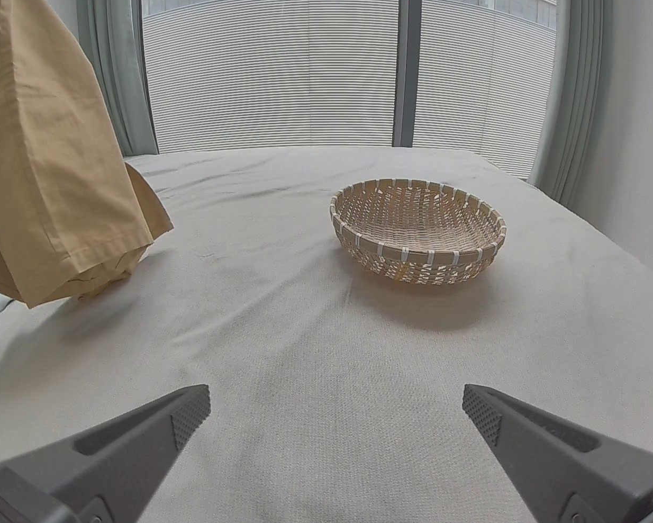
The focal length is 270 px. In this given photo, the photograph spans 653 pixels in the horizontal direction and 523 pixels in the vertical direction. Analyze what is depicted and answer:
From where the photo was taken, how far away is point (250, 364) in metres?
0.272

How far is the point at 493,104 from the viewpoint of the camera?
1.180m

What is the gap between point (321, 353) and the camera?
0.283m

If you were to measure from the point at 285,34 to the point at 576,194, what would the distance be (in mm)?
1875

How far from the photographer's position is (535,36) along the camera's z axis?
936 millimetres

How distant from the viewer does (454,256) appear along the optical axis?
0.305 meters

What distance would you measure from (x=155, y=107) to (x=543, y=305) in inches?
73.78

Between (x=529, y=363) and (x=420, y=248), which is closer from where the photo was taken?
(x=529, y=363)

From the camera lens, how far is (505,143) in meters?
1.286

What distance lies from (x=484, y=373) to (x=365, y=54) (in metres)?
1.494

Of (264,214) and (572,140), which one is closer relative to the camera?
(264,214)

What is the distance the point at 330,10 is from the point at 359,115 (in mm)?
570

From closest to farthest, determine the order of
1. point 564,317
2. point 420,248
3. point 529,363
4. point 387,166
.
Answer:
point 529,363 → point 564,317 → point 420,248 → point 387,166

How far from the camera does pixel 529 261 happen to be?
1.375 feet

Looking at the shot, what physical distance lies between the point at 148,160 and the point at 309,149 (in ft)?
2.631

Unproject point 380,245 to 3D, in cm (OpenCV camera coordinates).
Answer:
(6.3, -1.9, 31.9)

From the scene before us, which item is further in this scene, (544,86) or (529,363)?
(544,86)

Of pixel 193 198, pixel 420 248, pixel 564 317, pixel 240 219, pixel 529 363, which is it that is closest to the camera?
pixel 529 363

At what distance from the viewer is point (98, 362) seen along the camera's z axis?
264mm

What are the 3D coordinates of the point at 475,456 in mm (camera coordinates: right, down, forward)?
(122, 162, 180)

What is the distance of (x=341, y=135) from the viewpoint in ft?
4.615

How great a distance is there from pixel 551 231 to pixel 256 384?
26.67 inches

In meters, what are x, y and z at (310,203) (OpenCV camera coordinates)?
(-0.038, -0.137, 0.634)
